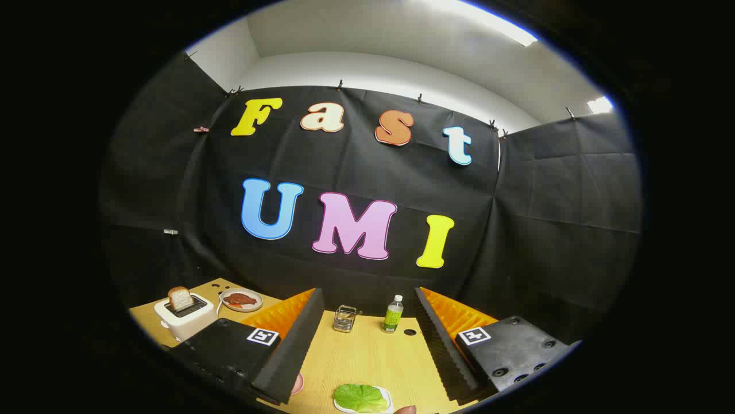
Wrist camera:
Seen from the camera, the spot at pixel 433,198 lies at a depth of 34.4 inches.
The photo places the green-labelled bottle seen at 393,314 at a depth of 24.3 inches.
The z-distance from the camera to the plate seen at 241,299 is 23.5 inches.
The camera sees the spot at pixel 333,263 at a depth of 32.3 inches.
